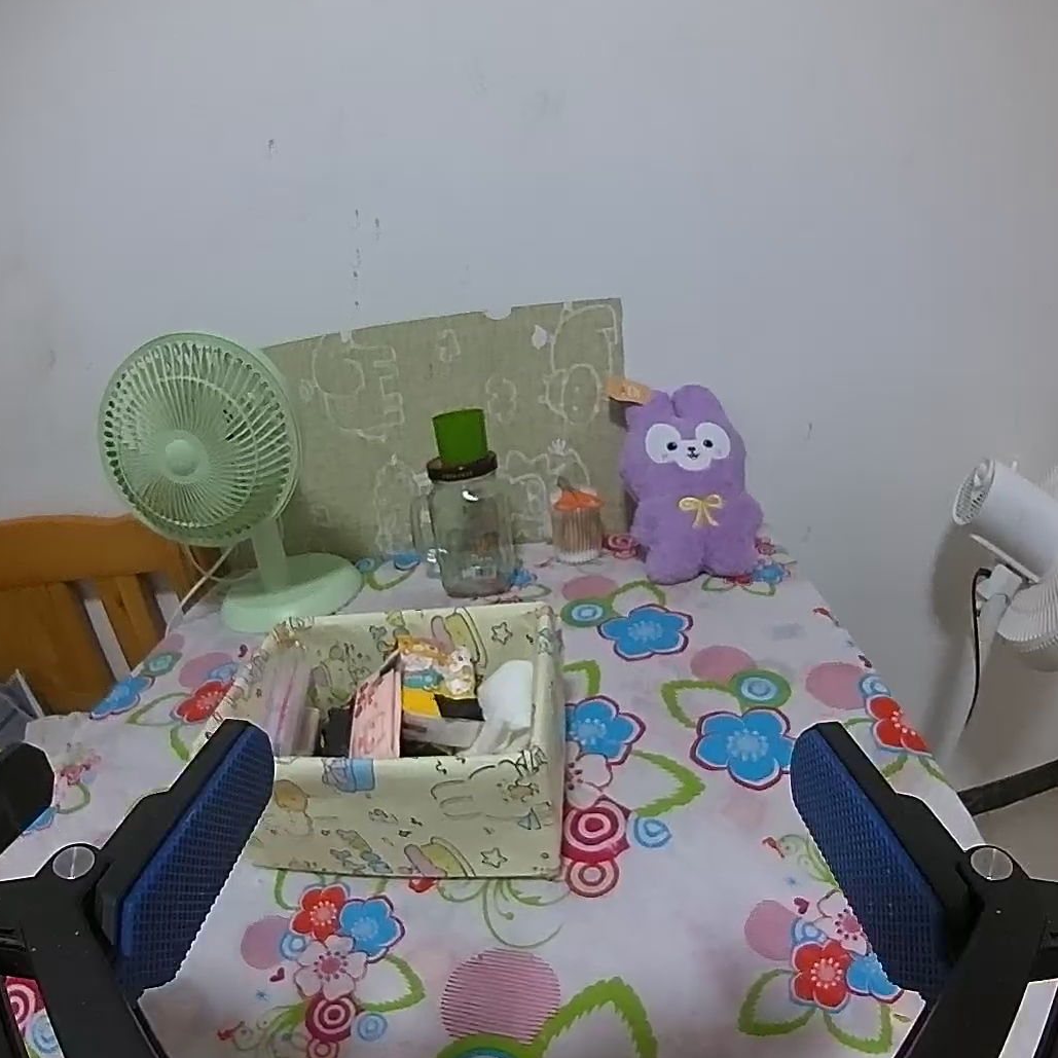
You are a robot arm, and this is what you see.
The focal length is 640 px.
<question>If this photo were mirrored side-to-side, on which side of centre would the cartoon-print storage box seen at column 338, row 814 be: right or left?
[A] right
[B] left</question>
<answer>[A] right</answer>
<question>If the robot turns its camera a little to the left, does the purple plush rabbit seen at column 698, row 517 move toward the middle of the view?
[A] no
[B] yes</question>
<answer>[A] no</answer>
